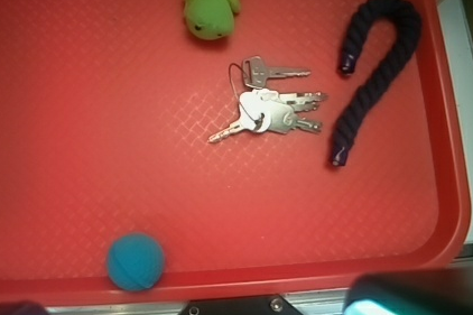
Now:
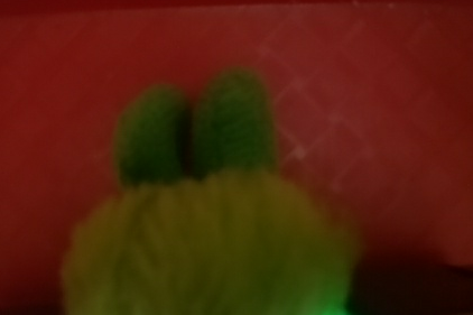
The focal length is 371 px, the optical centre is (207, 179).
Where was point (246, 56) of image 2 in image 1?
out of view
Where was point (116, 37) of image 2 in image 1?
out of view
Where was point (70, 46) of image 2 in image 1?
out of view
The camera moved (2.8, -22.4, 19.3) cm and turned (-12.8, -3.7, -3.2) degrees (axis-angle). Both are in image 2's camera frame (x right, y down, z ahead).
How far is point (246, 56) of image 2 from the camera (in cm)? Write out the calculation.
Match in image 1: out of view, so can't triangulate
Depth ≈ 5.9 cm
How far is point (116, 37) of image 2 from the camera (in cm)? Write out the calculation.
Match in image 1: out of view, so can't triangulate
Depth ≈ 6.0 cm
